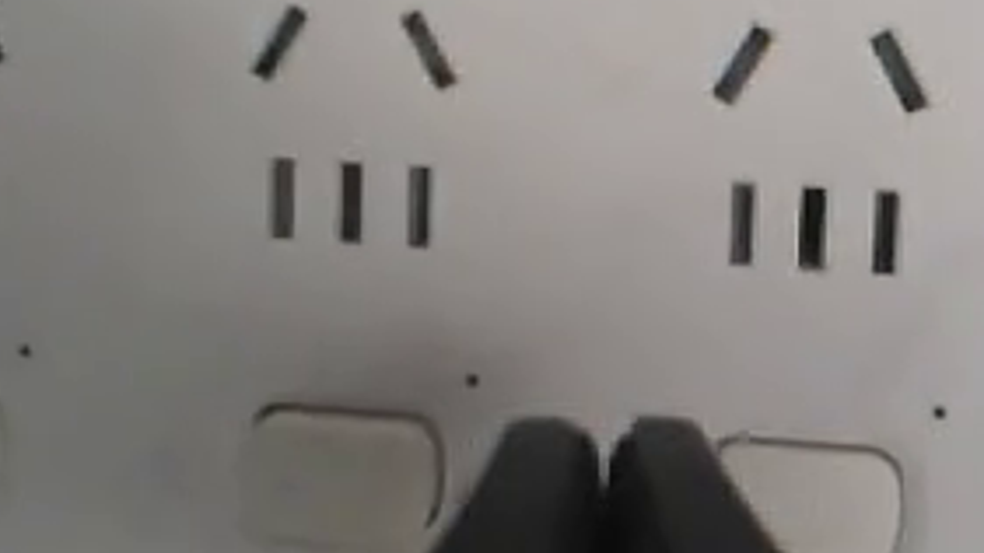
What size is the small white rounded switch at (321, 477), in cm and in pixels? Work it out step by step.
Physical size ~ 1.9 cm
Edges: (244, 471), (447, 489)
Size in pixels = sqrt((447 - 244)**2 + (489 - 471)**2) = 204 px
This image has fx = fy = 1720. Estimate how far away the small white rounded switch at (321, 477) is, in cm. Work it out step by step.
Distance from the camera = focal length * physical size / size in pixels = 1720 * 1.9 / 204 = 16.0 cm
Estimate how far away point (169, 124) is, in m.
0.16
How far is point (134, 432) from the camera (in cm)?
16.4
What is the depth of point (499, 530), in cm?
9.8
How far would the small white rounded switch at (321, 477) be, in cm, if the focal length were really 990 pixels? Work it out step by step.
Distance from the camera = focal length * physical size / size in pixels = 990 * 1.9 / 204 = 9.2 cm
